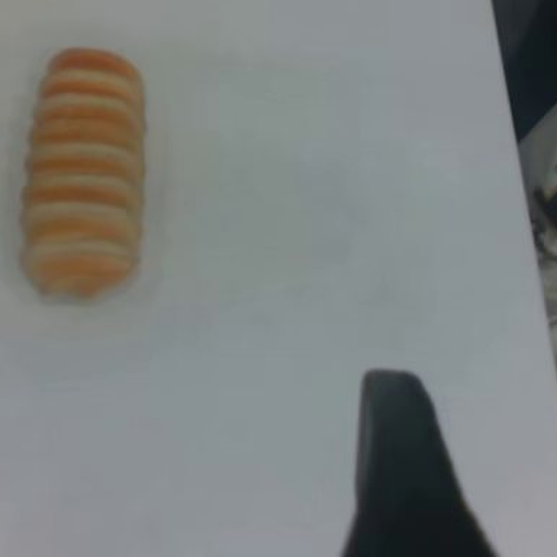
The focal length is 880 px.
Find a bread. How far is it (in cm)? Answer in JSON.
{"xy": [81, 193], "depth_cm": 45.2}
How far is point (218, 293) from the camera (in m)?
0.487
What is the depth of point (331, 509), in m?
0.450
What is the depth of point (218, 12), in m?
0.568
